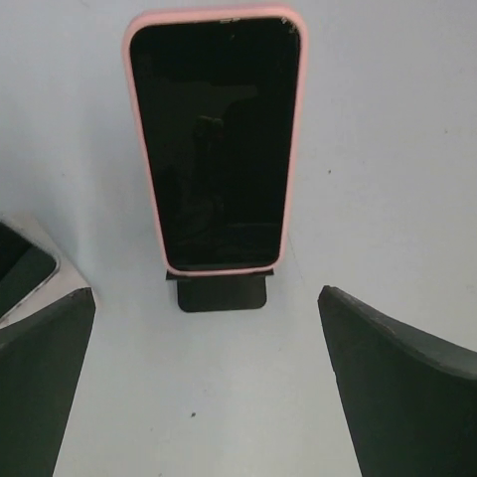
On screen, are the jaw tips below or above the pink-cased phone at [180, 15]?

below

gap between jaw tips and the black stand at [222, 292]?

approximately 15.8 cm

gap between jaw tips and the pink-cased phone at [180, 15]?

approximately 10.5 cm

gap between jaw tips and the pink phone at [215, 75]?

approximately 8.9 cm

